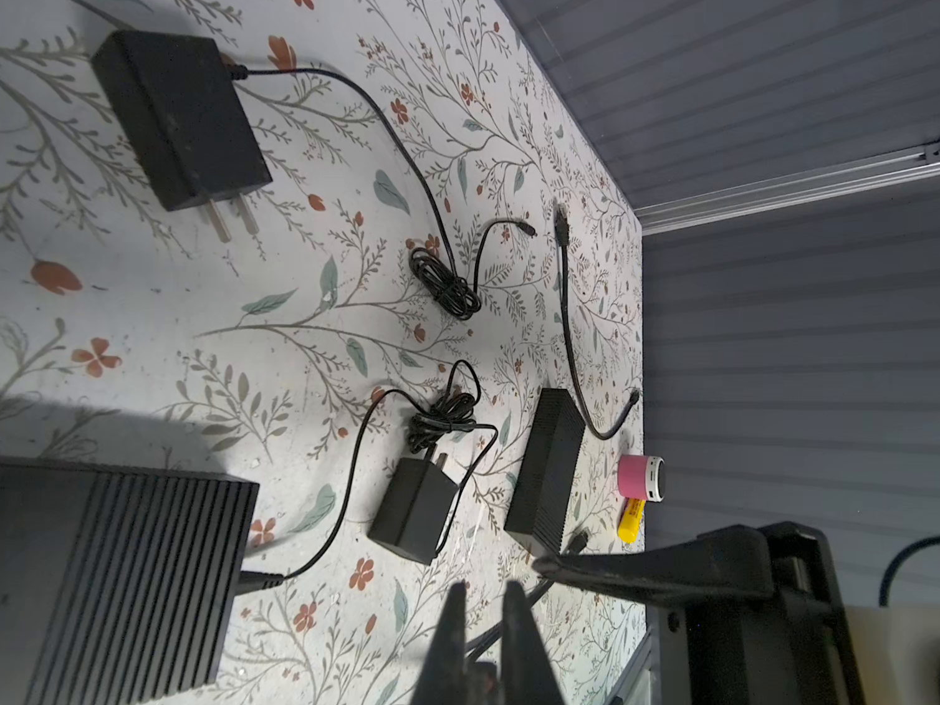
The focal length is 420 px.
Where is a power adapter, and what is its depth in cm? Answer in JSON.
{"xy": [179, 115], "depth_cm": 14.6}
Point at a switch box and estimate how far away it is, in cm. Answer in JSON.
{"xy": [80, 576], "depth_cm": 12.2}
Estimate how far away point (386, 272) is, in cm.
25.9
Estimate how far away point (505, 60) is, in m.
0.391
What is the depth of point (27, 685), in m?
0.112
